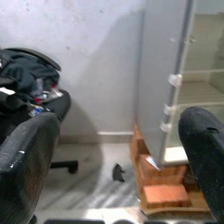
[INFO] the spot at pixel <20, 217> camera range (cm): 6
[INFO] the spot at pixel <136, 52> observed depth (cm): 103
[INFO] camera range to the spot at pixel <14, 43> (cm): 98
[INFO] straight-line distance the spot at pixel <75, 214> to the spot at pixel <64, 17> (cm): 96
